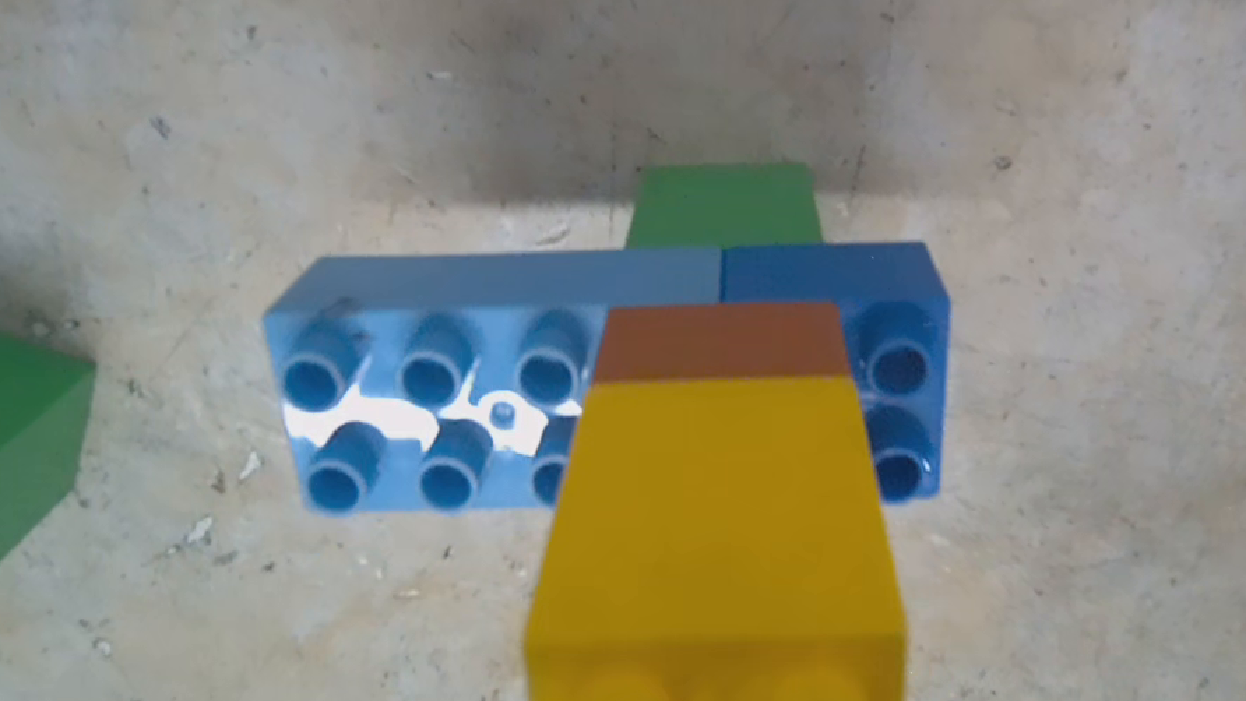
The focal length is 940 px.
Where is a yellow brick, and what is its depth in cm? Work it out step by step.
Location: (711, 652)
Edges: (527, 666), (904, 654)
Span in the image = √((904 − 527)² + (666 − 654)²) = 377 px
Physical span ≈ 3.2 cm
Distance = focal length × physical span / span in the image = 940 × 3.2 / 377 = 8.0 cm
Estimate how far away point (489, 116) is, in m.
0.181
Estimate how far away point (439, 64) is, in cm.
17.8
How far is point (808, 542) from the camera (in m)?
0.088
